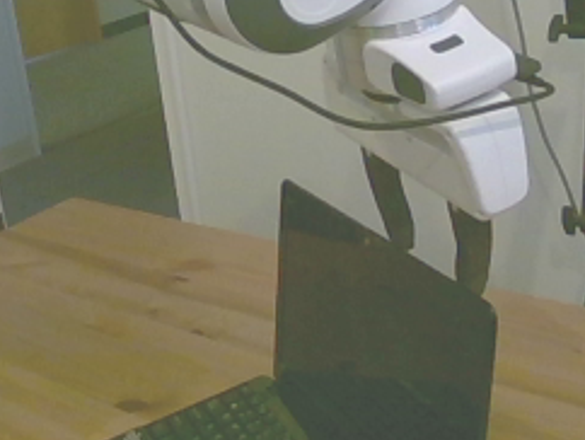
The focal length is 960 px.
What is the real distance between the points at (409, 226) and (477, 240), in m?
0.10
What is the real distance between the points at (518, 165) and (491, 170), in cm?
2.0
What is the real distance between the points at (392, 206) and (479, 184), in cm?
16.2
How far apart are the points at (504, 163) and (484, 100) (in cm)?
4.0
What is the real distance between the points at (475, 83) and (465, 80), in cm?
0.6
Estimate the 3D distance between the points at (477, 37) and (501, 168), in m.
0.08
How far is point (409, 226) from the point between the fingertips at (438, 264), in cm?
4.2
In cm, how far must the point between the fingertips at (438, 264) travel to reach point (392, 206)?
5.5
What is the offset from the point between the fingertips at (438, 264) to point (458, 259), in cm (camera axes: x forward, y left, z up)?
-5.8, 0.0, 1.4
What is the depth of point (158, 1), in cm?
62.9
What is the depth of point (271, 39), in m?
0.55
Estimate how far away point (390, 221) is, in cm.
74.3
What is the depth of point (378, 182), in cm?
73.7
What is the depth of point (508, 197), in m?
0.59
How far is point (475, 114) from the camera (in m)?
0.58
